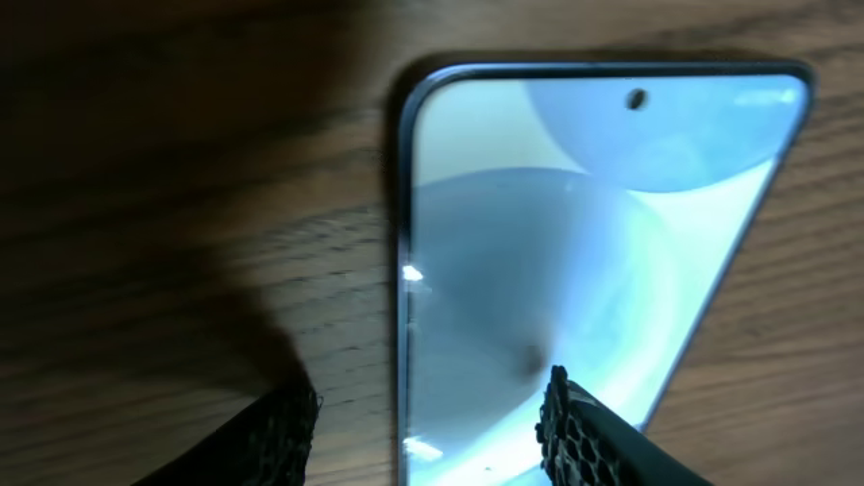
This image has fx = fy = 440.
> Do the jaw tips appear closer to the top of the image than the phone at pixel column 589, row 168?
no
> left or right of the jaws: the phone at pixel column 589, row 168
right
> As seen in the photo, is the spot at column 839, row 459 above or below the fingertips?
below
